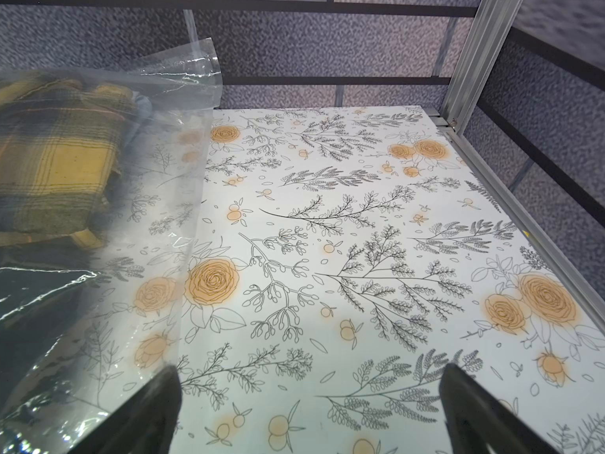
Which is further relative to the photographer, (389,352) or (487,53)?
(487,53)

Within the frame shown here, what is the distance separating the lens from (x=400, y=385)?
16.2 centimetres

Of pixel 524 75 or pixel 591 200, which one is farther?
pixel 524 75

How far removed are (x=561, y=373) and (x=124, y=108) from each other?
42.5 cm

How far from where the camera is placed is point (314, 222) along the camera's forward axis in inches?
9.76

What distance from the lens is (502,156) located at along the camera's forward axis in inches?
14.85

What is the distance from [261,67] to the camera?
38.9 cm

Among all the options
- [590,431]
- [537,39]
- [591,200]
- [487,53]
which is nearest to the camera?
[590,431]

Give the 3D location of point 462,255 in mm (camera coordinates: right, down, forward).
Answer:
(139, 23, 229)

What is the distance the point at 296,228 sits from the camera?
0.242 meters

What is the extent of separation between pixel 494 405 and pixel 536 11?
449 mm

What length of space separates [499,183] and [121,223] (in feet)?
1.419

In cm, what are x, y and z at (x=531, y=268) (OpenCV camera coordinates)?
(19.5, 3.3, 22.2)

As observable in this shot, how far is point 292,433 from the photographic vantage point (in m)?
0.145

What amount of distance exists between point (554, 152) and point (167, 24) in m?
0.497

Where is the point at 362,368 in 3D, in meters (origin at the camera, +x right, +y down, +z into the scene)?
(0.038, 0.084, 0.168)

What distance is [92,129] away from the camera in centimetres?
24.1

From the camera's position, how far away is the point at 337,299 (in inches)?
7.81

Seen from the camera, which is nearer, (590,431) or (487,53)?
(590,431)

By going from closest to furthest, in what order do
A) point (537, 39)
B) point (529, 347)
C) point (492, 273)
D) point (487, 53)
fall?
point (529, 347) → point (492, 273) → point (537, 39) → point (487, 53)

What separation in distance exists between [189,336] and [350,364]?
0.353ft

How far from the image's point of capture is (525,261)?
0.226 meters

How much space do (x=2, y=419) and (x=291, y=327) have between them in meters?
0.160
